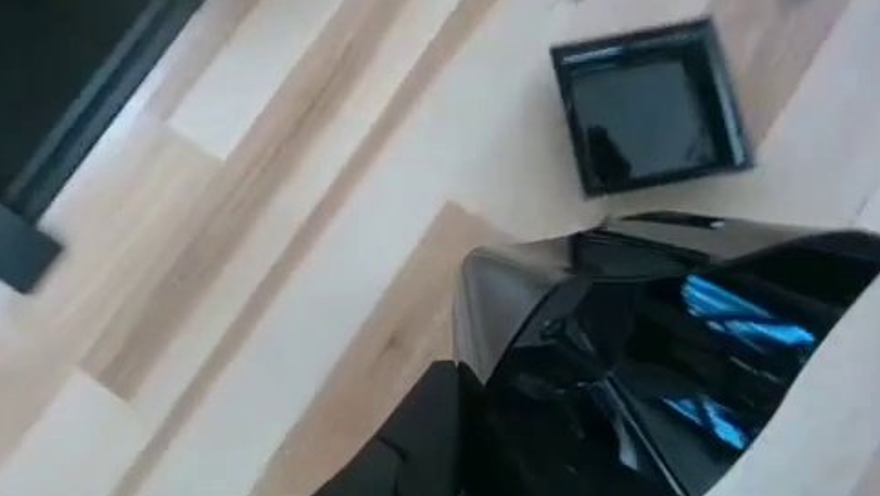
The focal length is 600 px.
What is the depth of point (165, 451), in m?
0.229
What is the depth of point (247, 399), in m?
0.229
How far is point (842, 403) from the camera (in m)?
0.209
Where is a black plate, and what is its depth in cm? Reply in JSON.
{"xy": [677, 365], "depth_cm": 10.8}
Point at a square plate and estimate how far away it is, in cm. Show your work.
Pixel: (650, 107)
Edges: (568, 124), (734, 91)
Apparent size = sqrt((734 - 568)^2 + (124 - 91)^2) = 169 px
Real size ≈ 6.2 cm
Depth = focal length * real size / apparent size = 600 * 6.2 / 169 = 22.0 cm
